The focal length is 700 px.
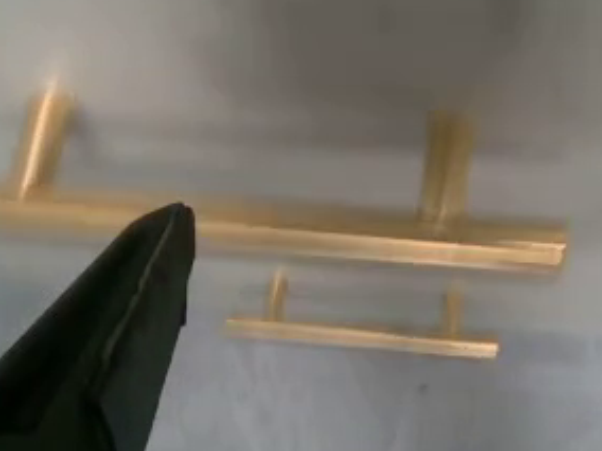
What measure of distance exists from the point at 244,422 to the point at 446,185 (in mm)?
435

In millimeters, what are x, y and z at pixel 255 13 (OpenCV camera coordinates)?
(-8, -40, 136)

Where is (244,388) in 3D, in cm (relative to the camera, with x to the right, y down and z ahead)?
(-4.4, 13.4, 58.2)

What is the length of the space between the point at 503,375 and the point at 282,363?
0.181 metres

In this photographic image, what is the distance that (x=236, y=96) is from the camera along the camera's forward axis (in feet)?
0.560

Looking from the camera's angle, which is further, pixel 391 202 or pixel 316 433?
pixel 316 433

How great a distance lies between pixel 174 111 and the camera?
0.184m

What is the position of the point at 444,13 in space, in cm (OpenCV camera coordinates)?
(2.7, -3.9, 12.7)

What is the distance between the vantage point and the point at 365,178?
211 mm

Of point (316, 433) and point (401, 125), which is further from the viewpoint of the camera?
point (316, 433)

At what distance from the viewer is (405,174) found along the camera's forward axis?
20.3 cm

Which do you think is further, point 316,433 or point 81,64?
point 316,433

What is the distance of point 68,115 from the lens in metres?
0.196

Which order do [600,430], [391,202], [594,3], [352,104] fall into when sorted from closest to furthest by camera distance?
[594,3] → [352,104] → [391,202] → [600,430]

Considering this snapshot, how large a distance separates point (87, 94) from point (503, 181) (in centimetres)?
11.4

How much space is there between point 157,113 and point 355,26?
7.0 cm

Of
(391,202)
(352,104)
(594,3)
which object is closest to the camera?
(594,3)

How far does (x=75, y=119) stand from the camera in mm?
200

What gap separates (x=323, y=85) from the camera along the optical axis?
0.524 feet

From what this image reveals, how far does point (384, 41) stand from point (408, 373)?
0.454 m

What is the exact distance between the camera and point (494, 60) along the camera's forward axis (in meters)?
0.140

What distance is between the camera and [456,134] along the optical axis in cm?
17.3

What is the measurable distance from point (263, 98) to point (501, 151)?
0.063m
